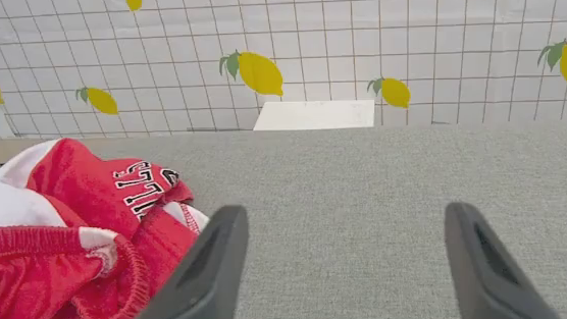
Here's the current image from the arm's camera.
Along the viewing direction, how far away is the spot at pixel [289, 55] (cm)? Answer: 94.8 cm
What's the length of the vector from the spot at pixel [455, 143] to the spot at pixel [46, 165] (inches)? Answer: 12.0 in
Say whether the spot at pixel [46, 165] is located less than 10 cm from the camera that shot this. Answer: no
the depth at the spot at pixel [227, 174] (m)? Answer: 0.411 m
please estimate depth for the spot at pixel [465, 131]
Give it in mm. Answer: 425 mm
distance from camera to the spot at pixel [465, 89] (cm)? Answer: 92.7 cm
